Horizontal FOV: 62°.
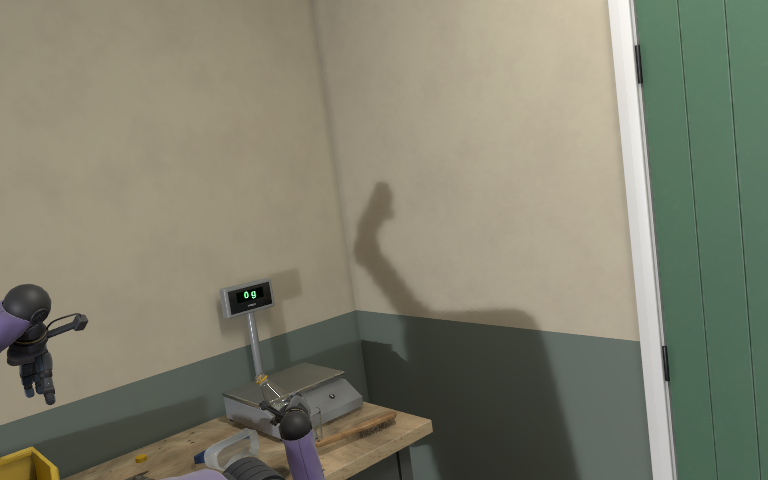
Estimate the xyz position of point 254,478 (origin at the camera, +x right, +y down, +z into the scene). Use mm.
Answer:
(-214, 394, 1064)

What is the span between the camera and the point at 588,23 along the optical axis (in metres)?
1.613

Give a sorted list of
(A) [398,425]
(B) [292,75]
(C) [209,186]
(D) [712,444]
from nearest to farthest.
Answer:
1. (D) [712,444]
2. (A) [398,425]
3. (C) [209,186]
4. (B) [292,75]

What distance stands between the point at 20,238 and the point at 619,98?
5.229 ft

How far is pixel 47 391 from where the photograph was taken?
1.135 meters

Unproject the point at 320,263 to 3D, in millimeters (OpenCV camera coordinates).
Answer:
(-236, 87, 2395)

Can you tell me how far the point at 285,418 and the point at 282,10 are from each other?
1501 millimetres

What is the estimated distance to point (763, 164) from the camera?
138.2cm

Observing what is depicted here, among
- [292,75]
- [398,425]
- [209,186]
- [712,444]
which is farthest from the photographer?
[292,75]

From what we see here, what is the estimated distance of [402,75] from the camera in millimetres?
2109

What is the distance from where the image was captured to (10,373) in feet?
5.601

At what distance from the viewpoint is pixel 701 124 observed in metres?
1.460

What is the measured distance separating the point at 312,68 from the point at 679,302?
4.912 feet

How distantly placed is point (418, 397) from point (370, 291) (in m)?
0.425

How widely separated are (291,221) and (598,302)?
1103 mm

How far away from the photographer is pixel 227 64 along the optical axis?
7.038 ft

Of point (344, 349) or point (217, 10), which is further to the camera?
point (344, 349)

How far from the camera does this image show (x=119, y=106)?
1906mm

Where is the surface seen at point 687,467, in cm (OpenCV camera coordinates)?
(76.7, 57.5, 162.7)

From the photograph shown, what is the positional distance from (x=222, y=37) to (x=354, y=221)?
79.0cm

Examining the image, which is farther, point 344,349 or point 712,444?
point 344,349

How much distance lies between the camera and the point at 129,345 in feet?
6.294

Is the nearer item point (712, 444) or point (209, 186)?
point (712, 444)
